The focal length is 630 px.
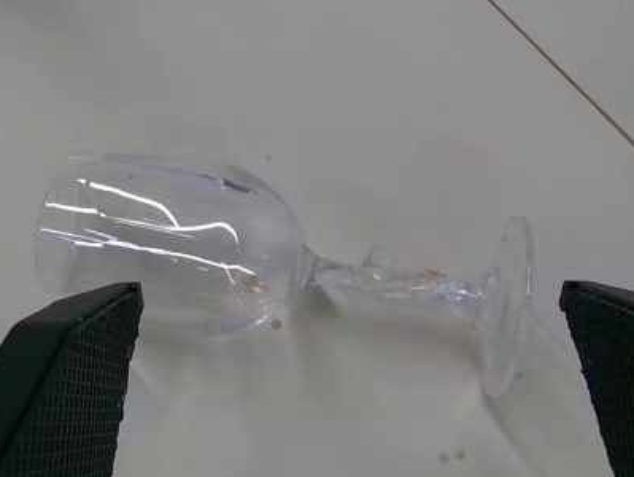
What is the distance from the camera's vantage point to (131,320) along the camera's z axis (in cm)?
9.7

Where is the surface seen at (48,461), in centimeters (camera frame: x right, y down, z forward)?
(-2.9, 2.4, 6.5)

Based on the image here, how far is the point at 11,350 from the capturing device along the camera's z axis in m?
0.070

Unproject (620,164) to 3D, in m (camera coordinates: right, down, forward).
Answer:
(0.141, -0.035, 0.298)

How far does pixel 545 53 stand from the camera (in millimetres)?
346

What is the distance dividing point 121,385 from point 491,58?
303 mm

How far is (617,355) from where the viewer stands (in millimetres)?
88

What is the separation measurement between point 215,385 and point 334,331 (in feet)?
0.157

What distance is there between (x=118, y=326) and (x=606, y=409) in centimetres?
7.2

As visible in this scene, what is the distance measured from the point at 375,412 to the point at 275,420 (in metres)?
0.035

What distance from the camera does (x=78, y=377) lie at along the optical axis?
0.074 metres

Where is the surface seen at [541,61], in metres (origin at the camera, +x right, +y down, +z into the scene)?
(0.120, -0.095, 0.342)

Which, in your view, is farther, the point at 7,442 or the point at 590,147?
the point at 590,147

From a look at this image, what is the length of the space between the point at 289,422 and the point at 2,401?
0.534 ft

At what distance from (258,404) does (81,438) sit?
0.150m

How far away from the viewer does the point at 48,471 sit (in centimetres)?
6.5

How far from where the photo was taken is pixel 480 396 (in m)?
0.226

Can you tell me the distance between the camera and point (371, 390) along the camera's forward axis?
8.87 inches

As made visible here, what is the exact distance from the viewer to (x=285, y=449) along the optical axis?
0.212 metres
